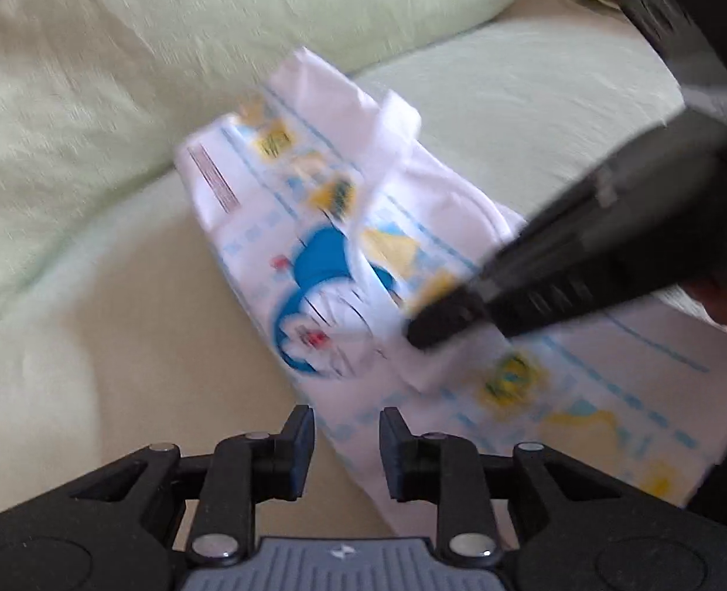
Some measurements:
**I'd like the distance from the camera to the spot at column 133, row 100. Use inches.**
Around 16.9 in.

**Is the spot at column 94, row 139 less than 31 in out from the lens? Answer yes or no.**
yes

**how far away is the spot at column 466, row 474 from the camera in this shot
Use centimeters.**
The depth is 8.1 cm.

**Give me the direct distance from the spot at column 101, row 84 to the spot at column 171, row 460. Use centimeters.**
Somewhere around 50.0 cm.

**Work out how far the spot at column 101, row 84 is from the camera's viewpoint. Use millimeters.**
399 mm or so.

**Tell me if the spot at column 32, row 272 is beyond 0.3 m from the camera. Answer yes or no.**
yes

